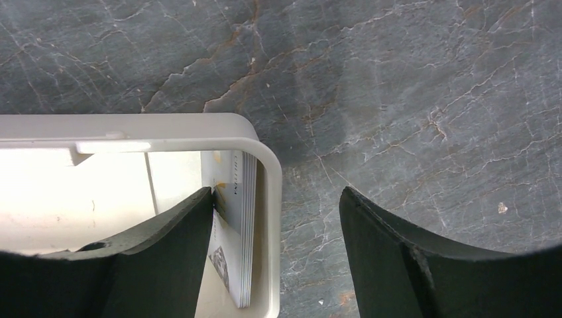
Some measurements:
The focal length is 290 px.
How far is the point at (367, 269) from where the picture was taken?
Its depth is about 0.103 m.
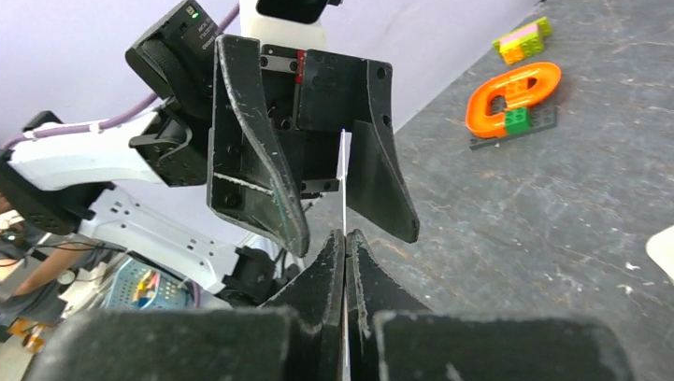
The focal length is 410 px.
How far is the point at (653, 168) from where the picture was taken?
Its depth is about 0.428 m.
